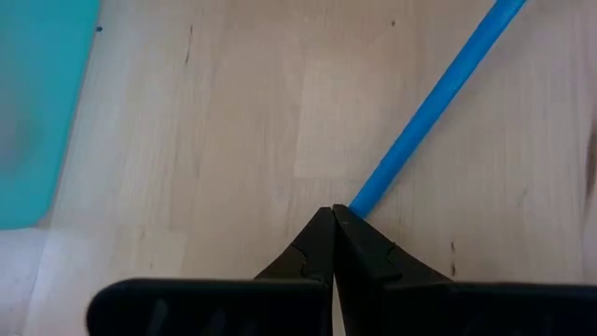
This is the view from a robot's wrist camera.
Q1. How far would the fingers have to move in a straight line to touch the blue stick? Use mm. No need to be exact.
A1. Approximately 84 mm

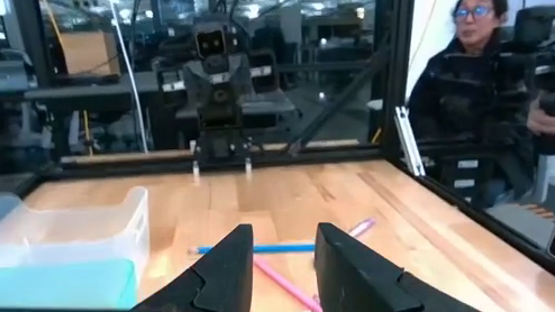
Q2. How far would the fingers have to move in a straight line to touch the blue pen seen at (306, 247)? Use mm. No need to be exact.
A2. Approximately 353 mm

